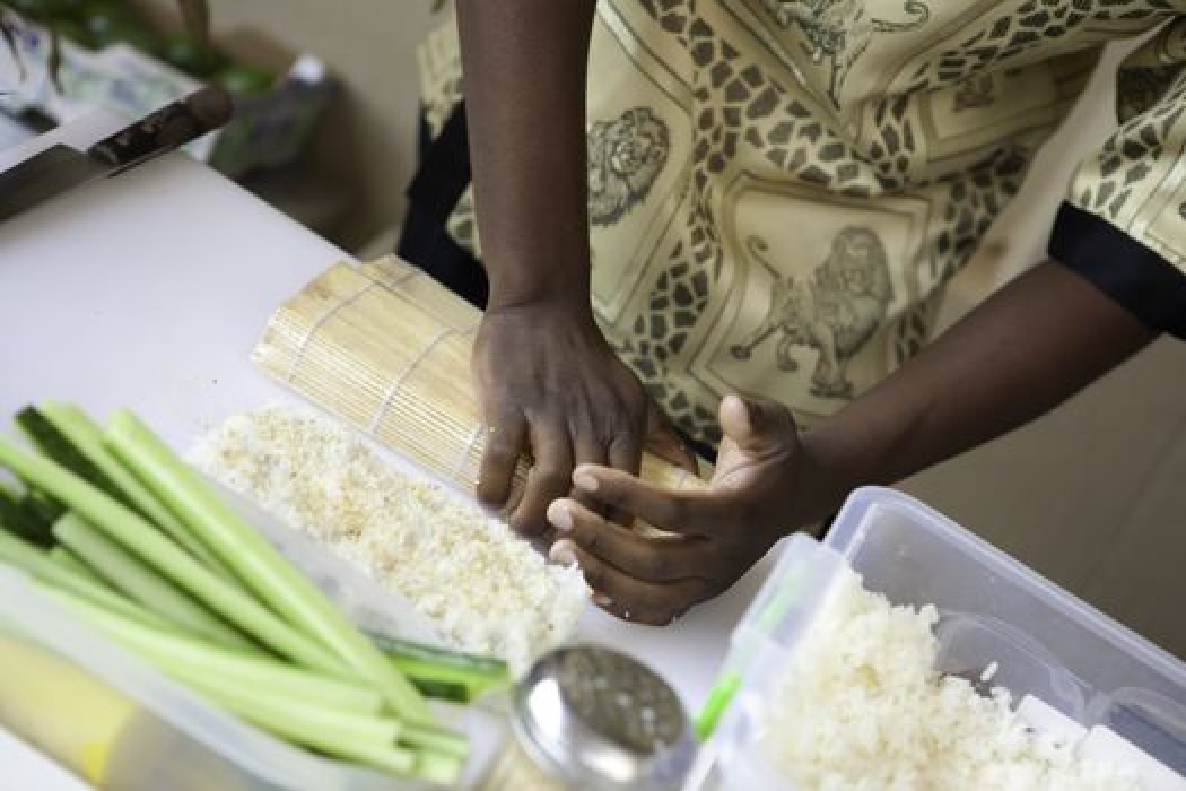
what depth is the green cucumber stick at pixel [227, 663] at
87.2 cm
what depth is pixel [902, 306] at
130.9 cm
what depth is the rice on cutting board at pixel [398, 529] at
103.9 cm
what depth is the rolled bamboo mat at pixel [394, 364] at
113.3 cm
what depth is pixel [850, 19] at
118.1 cm
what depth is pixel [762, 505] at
112.7 cm
